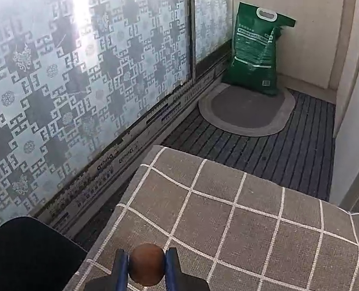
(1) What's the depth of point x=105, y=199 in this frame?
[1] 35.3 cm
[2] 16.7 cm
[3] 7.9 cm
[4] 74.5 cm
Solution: [4]
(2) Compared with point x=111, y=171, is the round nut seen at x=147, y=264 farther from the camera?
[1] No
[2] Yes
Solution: [1]
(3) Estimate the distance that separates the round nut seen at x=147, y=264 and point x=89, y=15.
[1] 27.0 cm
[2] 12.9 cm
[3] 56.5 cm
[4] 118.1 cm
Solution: [3]
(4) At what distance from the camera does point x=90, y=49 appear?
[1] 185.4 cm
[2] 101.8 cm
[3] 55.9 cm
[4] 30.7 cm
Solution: [3]
